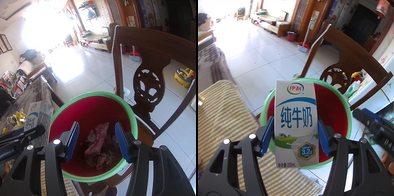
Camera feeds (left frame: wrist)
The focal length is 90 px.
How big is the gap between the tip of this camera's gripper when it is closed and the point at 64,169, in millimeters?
154

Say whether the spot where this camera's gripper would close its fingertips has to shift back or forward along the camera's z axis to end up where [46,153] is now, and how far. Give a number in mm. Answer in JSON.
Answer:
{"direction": "back", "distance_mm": 73}

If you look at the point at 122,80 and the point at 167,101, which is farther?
the point at 167,101

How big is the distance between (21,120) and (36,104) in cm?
30.8

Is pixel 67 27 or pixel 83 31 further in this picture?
pixel 67 27

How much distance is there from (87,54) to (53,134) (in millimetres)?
2817

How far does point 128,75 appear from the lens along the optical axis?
1499 mm

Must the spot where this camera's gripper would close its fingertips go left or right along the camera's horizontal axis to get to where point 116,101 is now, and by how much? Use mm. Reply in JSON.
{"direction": "right", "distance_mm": 48}

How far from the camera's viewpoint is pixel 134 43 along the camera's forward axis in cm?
29.8

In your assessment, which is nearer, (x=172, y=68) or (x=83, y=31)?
(x=172, y=68)

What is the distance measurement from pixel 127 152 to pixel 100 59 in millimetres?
2324

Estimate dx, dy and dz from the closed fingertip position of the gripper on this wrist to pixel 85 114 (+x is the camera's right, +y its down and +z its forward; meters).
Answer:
(-0.043, 0.017, 0.194)

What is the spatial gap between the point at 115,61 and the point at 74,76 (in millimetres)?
1668

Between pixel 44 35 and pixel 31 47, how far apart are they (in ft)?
4.035

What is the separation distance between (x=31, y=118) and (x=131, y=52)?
2.332 metres

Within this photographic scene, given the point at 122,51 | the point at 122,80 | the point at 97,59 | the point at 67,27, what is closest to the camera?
the point at 122,80

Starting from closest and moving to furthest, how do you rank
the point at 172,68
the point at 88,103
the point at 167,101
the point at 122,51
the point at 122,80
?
the point at 88,103 → the point at 122,80 → the point at 167,101 → the point at 172,68 → the point at 122,51

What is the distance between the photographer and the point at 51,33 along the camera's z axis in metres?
3.358

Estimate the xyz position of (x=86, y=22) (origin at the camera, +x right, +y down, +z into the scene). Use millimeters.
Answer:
(-433, -2898, 2641)

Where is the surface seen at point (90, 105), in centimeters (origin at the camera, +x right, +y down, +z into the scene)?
(-2.5, 2.3, 30.0)

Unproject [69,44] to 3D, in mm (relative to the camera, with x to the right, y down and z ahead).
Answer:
(-1492, -2800, 4093)

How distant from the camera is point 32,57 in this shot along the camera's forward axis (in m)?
2.445

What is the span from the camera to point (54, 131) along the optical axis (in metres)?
0.248

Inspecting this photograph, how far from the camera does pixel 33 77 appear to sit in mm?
1715

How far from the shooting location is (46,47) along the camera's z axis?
3.700 m

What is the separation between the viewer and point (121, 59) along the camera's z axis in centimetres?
42.6

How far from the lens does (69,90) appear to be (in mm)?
1681
